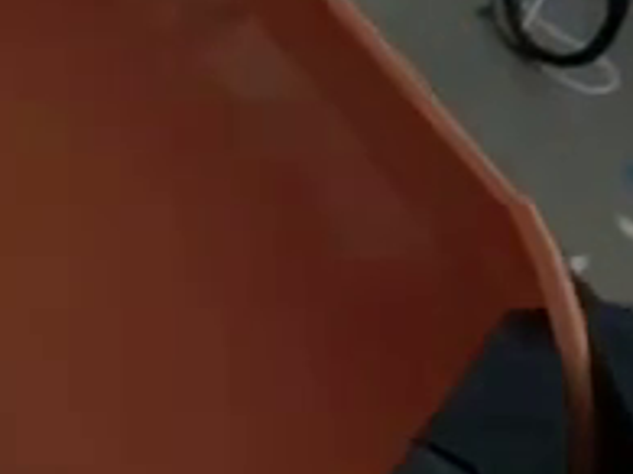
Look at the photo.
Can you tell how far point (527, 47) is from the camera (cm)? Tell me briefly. The distance from the camera to point (527, 47) is 196.5 centimeters.
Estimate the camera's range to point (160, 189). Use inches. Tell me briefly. Measured from the camera, point (160, 189) is 7.6 inches away.
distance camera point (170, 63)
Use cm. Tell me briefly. The depth of point (170, 63) is 19.0 centimeters.
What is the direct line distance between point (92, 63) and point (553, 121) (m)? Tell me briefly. Point (553, 121) lies at a distance from point (92, 63) of about 1.777 meters.
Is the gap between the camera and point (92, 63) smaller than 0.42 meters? Yes.
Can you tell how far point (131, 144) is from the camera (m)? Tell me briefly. The camera is separated from point (131, 144) by 0.197 meters.
